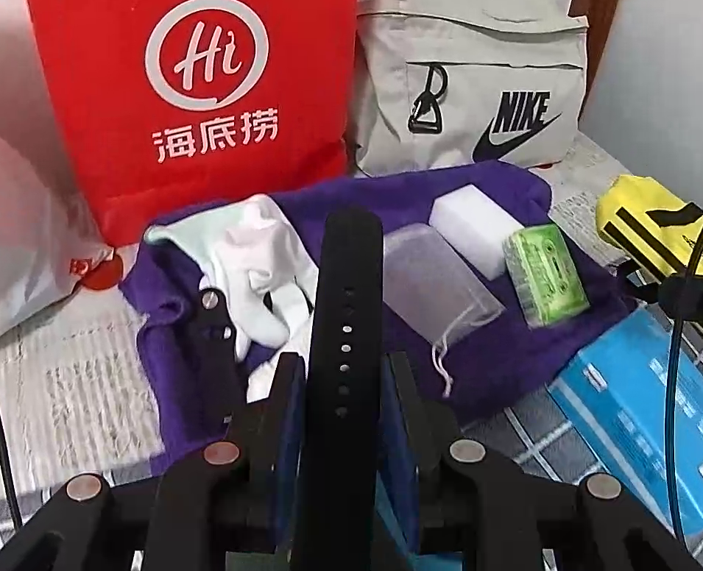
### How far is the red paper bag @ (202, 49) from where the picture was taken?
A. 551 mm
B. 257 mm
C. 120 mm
B.

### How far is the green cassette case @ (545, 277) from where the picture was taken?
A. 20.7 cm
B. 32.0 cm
B.

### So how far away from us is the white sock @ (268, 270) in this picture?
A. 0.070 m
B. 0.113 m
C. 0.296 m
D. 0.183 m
C.

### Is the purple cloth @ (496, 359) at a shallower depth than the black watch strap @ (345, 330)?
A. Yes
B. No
B.

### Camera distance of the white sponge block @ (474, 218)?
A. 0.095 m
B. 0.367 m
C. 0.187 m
B.

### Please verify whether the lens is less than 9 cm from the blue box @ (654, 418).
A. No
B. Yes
A.

